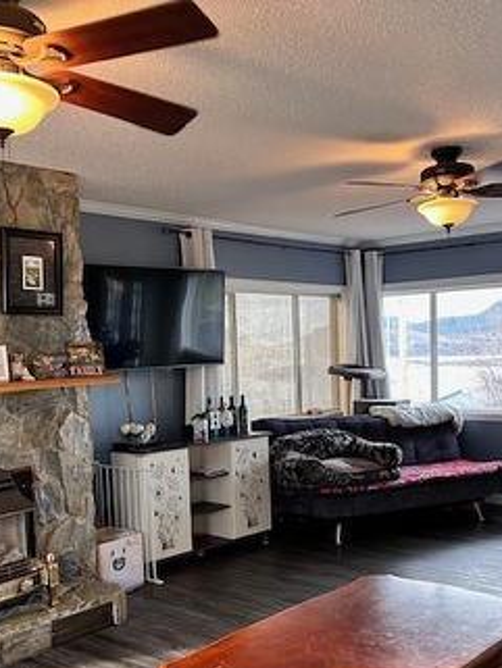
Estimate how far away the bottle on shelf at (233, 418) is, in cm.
581.2
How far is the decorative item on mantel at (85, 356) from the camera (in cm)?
434.8
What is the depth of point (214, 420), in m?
5.656
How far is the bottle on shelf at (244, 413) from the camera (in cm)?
585.5
